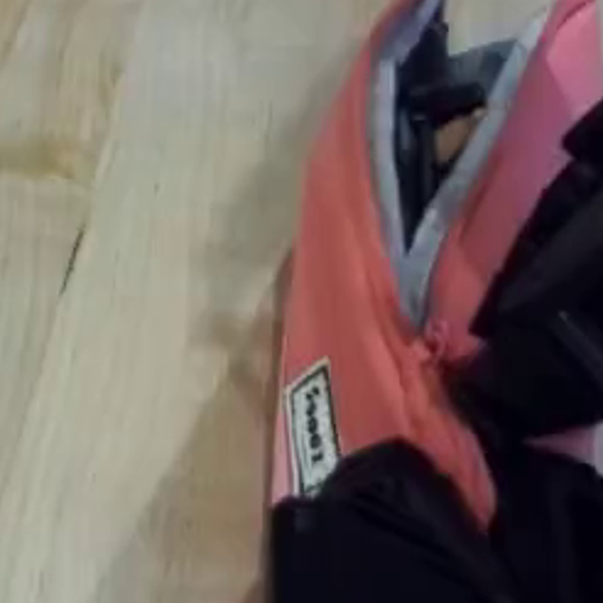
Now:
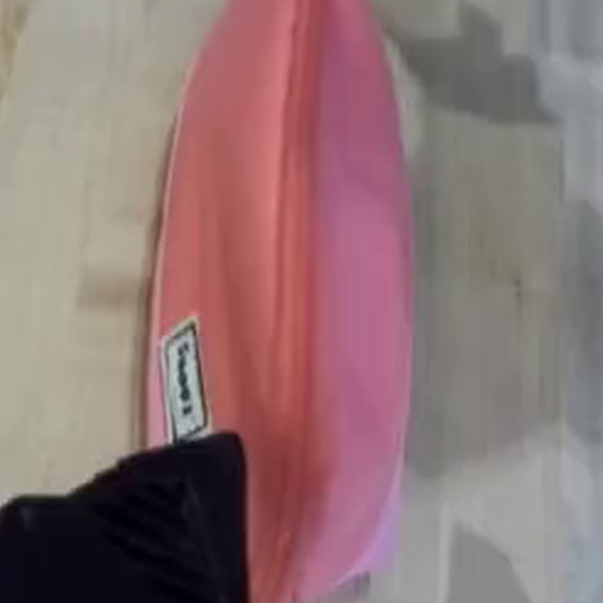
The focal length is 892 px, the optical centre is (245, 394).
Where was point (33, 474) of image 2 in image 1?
[150, 521]
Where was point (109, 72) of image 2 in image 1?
[206, 117]
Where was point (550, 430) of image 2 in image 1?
out of view
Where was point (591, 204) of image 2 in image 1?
out of view
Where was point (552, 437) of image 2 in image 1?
out of view
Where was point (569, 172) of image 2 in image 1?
out of view
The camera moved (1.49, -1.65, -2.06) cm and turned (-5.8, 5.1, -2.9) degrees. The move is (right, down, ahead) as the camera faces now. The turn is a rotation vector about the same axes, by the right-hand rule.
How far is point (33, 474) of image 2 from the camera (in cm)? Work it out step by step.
In image 1: (150, 521)
Lens distortion: small
Corrected for the turn = (150, 521) rotated by (5.8, -5.1, 2.9) degrees = (66, 424)
Parallax in y = 424 - 474 = -50 px
Pixels from centre = 424 - 394 = 30 px
Depth = (focal length * move down - pixels from centre * move ahead) / parallax = (892 * (-1.65) - 30 * (-2.06)) / (-50) = (-1471.8 - (-61.8)) / (-50) = -1410 / (-50) = 28.2 cm
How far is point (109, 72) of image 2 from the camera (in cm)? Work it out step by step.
In image 1: (206, 117)
Lens distortion: small
Corrected for the turn = (206, 117) rotated by (5.8, -5.1, 2.9) degrees = (140, 8)
Parallax in y = 8 - 72 = -64 px
Pixels from centre = 8 - 394 = -386 px
Depth = (focal length * move down - pixels from centre * move ahead) / parallax = (892 * (-1.65) - (-386) * (-2.06)) / (-64) = (-1471.8 - 795.16) / (-64) = -2266.96 / (-64) = 35.4 cm
